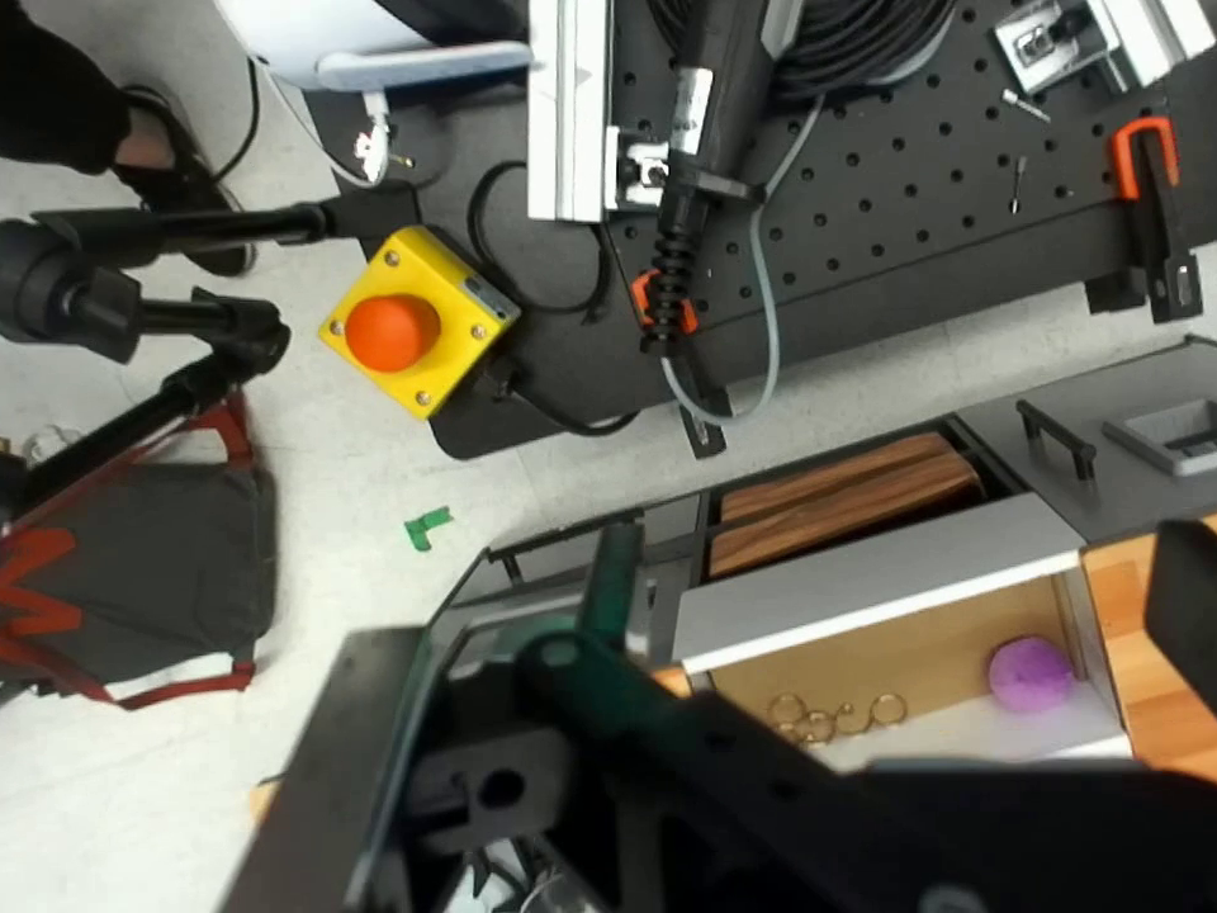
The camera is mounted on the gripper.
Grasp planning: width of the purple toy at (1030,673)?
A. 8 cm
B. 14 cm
A

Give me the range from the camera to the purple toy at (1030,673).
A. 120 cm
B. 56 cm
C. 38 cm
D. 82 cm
D

